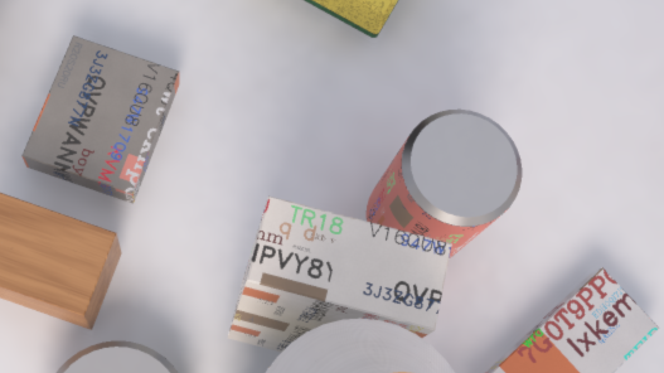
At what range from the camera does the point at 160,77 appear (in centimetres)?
66.2

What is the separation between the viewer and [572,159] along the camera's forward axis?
0.713m

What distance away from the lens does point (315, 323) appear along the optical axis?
1.725 feet

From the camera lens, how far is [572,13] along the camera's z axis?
2.438 ft

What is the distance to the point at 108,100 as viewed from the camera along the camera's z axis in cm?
65.3

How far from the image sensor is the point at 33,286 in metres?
0.584

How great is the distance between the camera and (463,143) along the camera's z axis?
0.574 m

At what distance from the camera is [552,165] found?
2.329 feet
